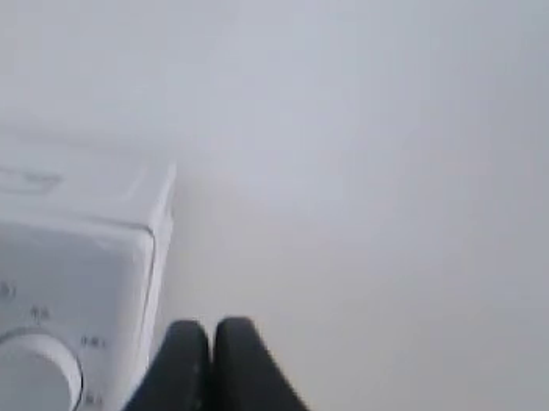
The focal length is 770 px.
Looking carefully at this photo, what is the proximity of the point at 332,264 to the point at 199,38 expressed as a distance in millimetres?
224

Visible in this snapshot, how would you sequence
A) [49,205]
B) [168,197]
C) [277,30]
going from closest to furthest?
[49,205], [168,197], [277,30]

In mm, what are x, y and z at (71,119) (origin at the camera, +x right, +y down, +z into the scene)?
(-172, -73, 639)

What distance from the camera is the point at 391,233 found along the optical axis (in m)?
0.669

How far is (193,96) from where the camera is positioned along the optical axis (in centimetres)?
64.0

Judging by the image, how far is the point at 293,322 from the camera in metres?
0.681

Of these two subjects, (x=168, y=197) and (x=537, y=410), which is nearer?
(x=168, y=197)

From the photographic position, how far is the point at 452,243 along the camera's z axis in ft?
2.204

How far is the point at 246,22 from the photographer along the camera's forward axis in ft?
2.067

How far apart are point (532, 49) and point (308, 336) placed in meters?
0.304

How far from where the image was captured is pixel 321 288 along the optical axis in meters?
0.676

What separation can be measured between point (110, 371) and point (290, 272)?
342mm

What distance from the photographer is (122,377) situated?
34.6 centimetres

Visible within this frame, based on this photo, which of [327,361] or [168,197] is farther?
[327,361]

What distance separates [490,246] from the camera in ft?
2.209

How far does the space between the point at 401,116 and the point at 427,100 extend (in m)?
0.025

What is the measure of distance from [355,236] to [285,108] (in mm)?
125

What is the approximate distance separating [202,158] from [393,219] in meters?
0.170

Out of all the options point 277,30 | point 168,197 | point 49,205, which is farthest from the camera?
point 277,30

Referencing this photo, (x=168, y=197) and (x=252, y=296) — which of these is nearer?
(x=168, y=197)

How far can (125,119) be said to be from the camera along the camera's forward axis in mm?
641

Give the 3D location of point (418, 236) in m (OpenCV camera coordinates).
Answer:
(0.122, 0.026, 0.670)

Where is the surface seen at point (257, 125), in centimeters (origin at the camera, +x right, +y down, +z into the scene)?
(-1.4, -6.7, 64.7)
